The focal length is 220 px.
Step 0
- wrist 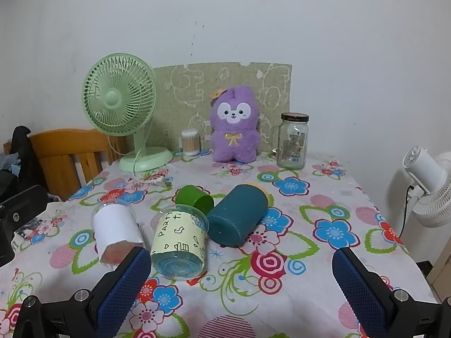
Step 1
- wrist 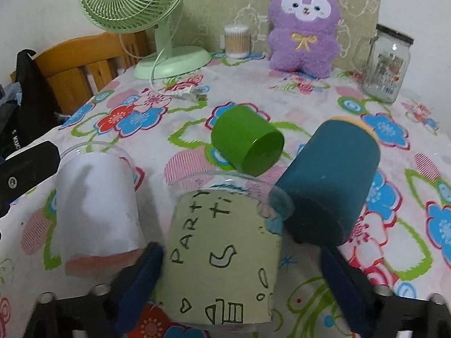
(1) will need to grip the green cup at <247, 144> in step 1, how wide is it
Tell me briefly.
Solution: 6.7 cm or so.
